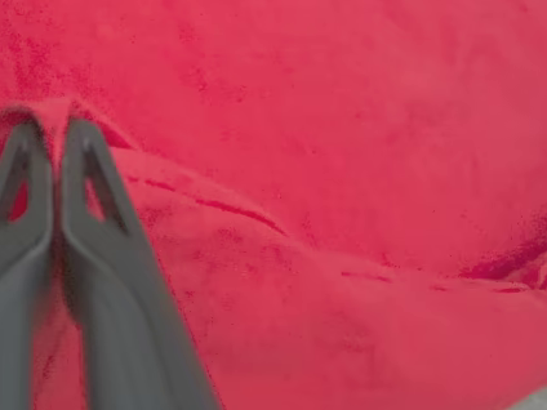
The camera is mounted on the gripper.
Camera-to-surface at (499,44) range?
1: 0.303 meters
2: 0.095 meters
3: 0.170 meters
1
For the surface at (434,47) and the surface at (96,249), which is farther from the camera?
1: the surface at (96,249)
2: the surface at (434,47)
2
Which is closer to where the photo was taken from, the surface at (164,40) or the surface at (43,13)?
1: the surface at (164,40)
2: the surface at (43,13)
2
Please compute the straight-line distance between the surface at (96,249) and the surface at (164,40).
1: 0.037 meters
2: 0.070 meters
3: 0.133 meters
3
What's the length of the vector from the surface at (472,31) to the surface at (423,96)?
1: 0.016 meters
2: 0.104 meters
3: 0.030 meters
4: 0.056 meters
4
